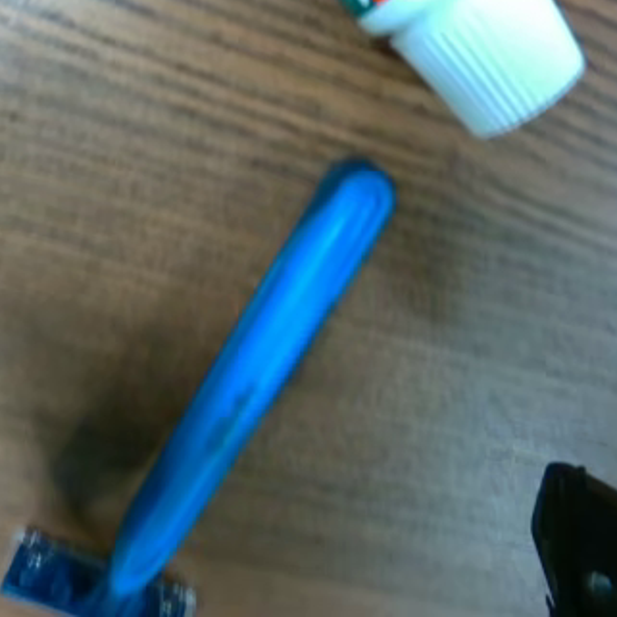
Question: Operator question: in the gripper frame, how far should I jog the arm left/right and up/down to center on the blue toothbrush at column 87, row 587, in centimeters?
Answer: Left by 3 cm; down by 5 cm.

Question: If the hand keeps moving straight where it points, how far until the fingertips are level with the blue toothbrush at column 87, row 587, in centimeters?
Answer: About 2 cm.

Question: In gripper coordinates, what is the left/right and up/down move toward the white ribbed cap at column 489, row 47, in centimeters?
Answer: Right by 3 cm; up by 6 cm.

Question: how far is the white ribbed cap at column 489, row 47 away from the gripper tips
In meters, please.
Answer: About 0.07 m.

